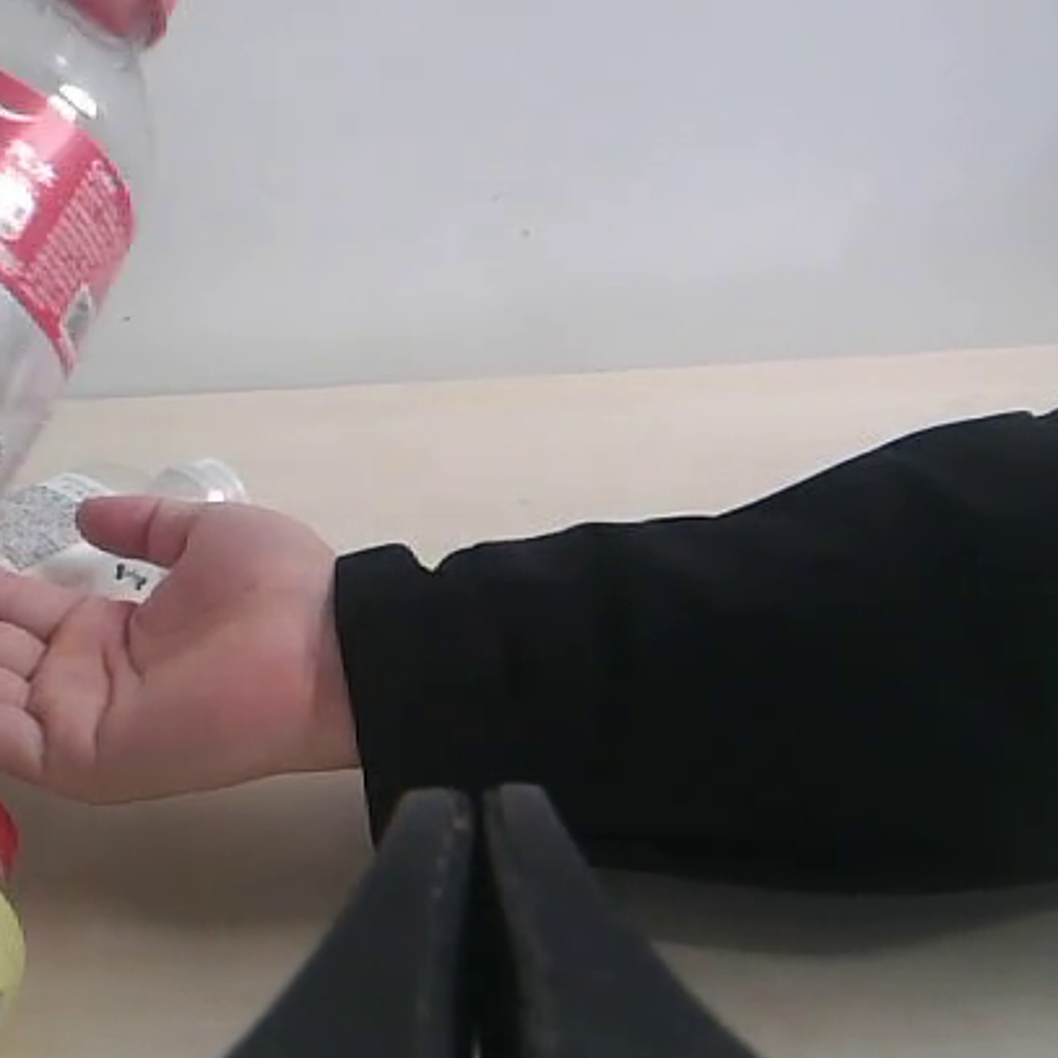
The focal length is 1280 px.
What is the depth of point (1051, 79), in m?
0.641
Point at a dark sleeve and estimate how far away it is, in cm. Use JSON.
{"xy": [991, 653], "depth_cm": 29.4}
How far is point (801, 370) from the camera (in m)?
0.703
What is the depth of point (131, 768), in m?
0.320
